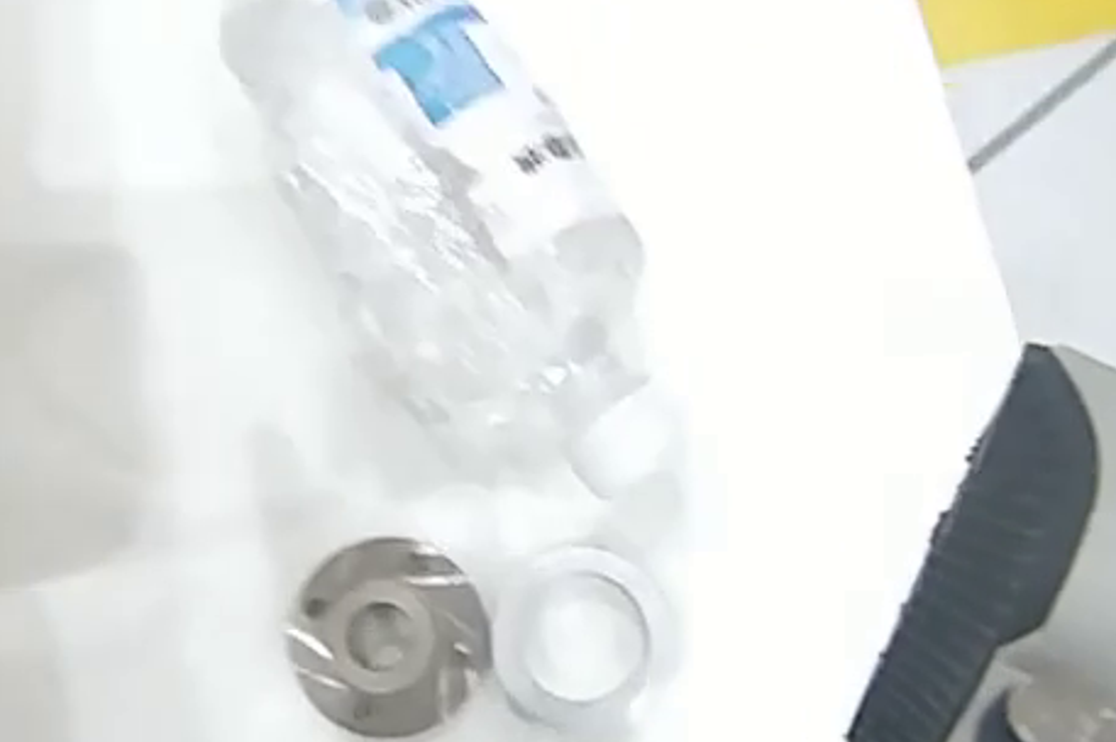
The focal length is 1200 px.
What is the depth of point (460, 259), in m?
0.333
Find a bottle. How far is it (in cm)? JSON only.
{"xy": [487, 267], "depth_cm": 32.9}
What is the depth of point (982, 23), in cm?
99.6
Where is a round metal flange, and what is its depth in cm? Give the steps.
Pixel: (389, 635)
Edge pixels: (316, 566), (458, 708)
Span in pixels = sqrt((458 - 316)**2 + (708 - 566)**2) = 201 px
Real span ~ 5.5 cm
Depth = focal length * real span / span in pixels = 1200 * 5.5 / 201 = 32.8 cm
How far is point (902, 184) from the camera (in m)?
0.355
